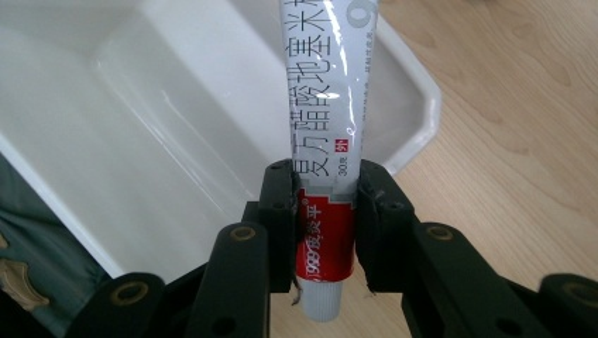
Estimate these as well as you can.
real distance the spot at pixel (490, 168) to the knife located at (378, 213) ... not in this picture
sensor-to-white bin located at (141, 120) distance ... 27 centimeters
